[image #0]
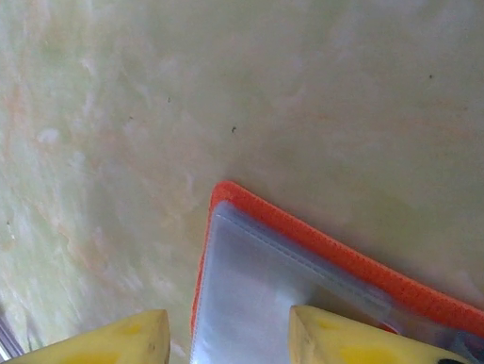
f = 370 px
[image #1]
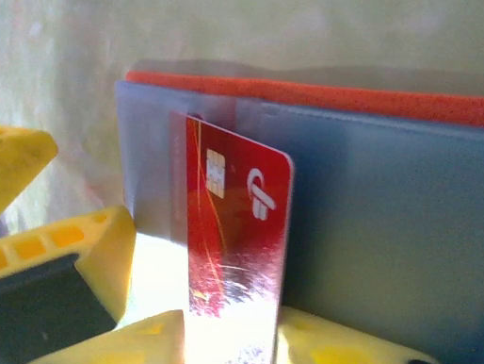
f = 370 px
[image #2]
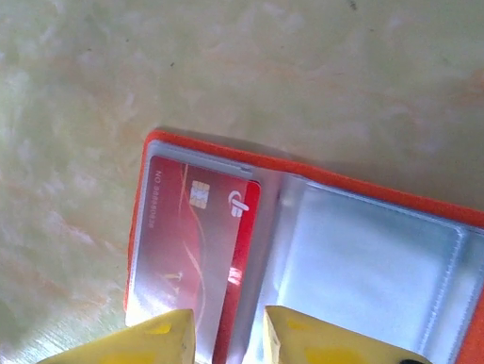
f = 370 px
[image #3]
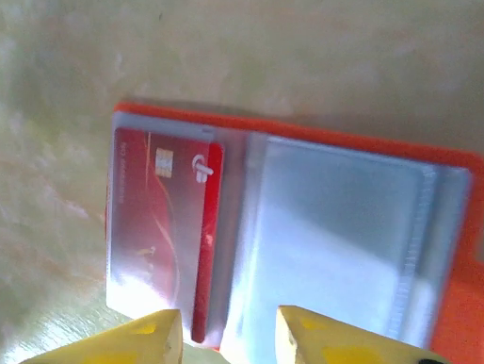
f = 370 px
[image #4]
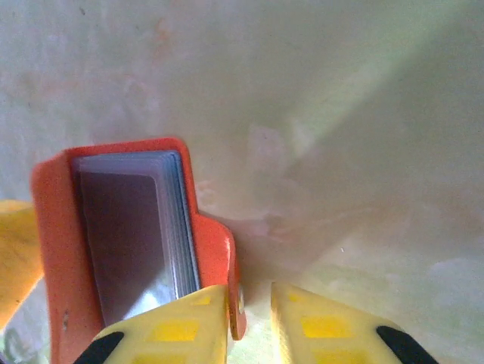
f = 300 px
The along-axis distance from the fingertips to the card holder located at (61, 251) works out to 1.1 inches.
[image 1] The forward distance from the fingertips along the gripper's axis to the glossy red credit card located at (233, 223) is 0.3 inches.
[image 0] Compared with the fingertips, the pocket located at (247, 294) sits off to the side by 0.2 inches to the right.
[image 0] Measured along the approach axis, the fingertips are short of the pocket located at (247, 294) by 0.6 inches.
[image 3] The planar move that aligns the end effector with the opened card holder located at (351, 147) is 1.7 inches to the right and 1.2 inches up.
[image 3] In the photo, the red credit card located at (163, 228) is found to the left of the gripper.
